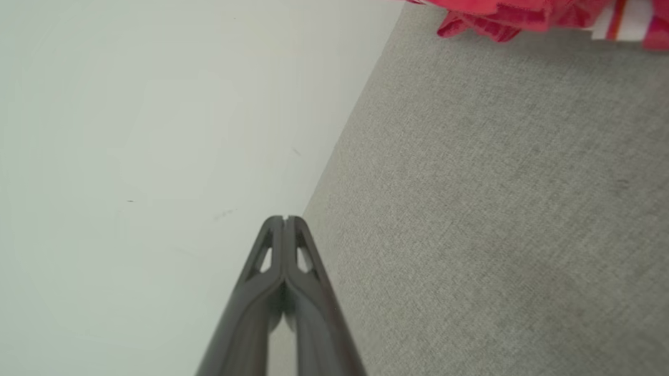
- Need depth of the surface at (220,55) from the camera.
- 21.0 in.
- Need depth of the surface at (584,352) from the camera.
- 5.1 in.
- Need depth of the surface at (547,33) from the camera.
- 7.1 in.
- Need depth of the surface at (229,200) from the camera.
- 24.7 in.
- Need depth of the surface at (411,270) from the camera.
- 9.0 in.
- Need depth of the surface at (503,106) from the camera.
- 7.7 in.
